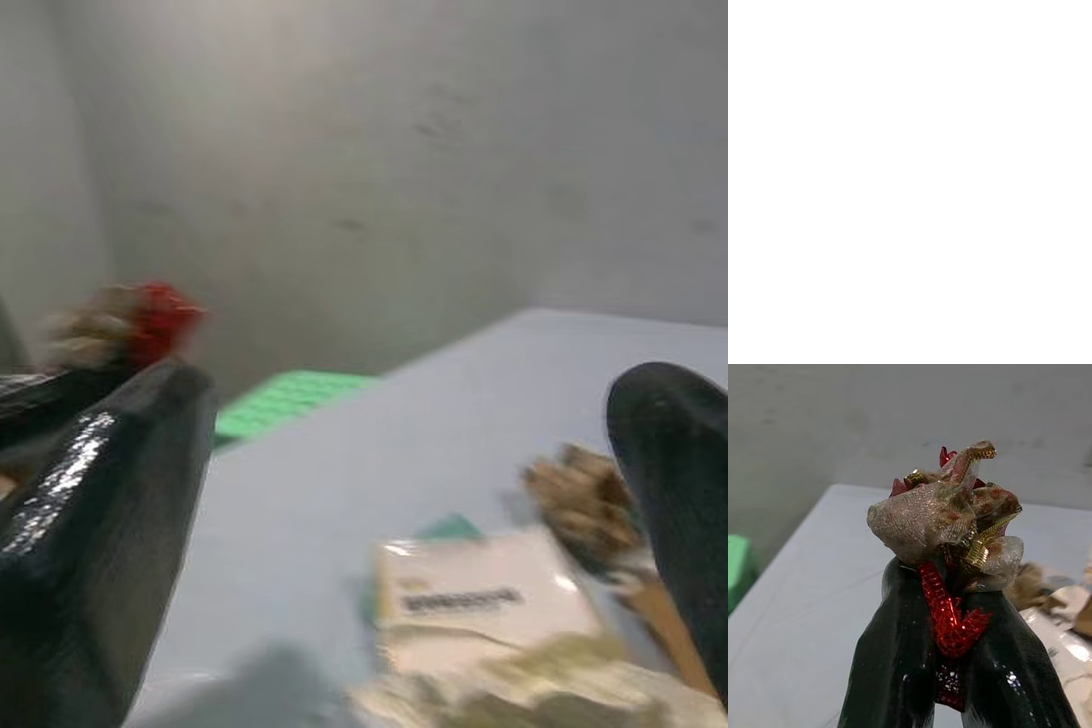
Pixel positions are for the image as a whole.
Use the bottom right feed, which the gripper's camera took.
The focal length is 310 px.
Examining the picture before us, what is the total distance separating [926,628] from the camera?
0.199 ft

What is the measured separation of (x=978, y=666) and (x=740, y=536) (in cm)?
96.1

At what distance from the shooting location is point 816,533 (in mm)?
475

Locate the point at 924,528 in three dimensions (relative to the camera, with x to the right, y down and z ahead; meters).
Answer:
(0.003, -0.004, 0.070)

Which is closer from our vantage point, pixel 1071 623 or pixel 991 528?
pixel 991 528

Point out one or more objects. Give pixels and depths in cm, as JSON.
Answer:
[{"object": "crumpled red-and-gold wrapper", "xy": [948, 520], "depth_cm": 7.1}]

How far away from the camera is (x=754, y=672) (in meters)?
0.230

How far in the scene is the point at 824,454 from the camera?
2.734 feet

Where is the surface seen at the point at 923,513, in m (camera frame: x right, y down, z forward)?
(0.003, -0.007, 0.072)

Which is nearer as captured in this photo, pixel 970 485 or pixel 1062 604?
pixel 970 485

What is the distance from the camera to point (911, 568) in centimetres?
7.9

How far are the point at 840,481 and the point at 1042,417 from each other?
1.876ft

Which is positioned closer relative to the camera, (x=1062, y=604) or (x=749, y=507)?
(x=1062, y=604)

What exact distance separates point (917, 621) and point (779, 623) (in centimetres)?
25.6

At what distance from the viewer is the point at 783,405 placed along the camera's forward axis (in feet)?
2.680

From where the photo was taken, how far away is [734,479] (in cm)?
84.5

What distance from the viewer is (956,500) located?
0.243 feet

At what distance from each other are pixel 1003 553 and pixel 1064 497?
0.912 m
